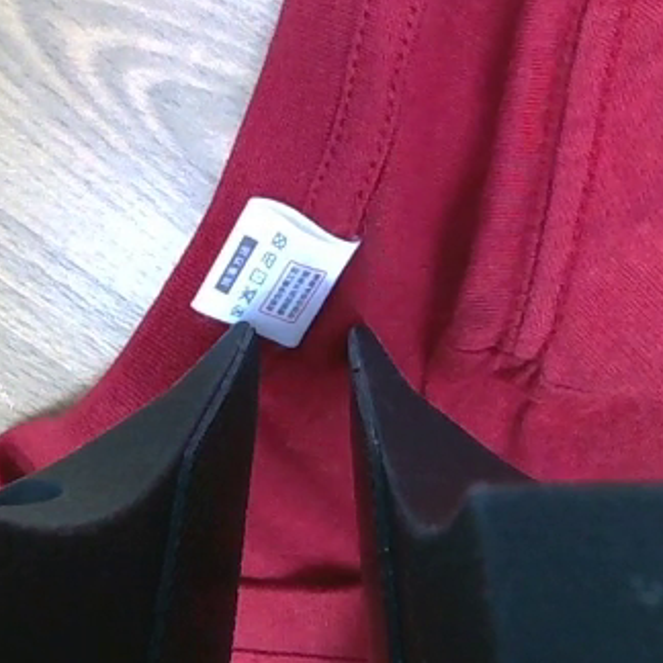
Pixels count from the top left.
fingertips to the small white sewn-in label along approach axis (m):
0.008
measured fingertip distance to the red cloth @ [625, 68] (m):
0.075
sideways offset of the small white sewn-in label from fingertips (m; positive means right):
-0.004
